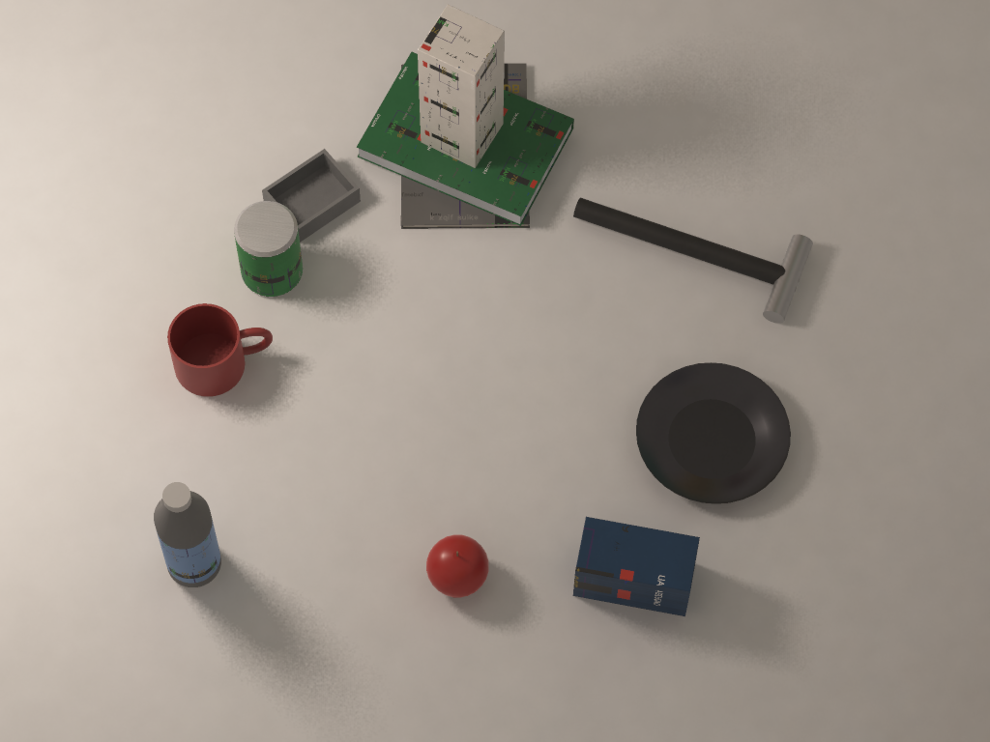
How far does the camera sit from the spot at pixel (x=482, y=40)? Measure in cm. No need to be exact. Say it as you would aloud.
three hundred six centimetres
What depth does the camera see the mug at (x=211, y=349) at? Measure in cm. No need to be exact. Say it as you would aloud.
three hundred fifteen centimetres
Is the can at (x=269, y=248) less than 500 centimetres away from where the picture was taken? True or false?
true
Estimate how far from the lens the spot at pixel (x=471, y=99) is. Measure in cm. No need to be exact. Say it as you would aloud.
three hundred nine centimetres
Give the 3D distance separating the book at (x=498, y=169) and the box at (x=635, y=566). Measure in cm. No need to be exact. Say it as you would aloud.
fifty-five centimetres
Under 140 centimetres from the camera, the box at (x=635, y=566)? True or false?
false
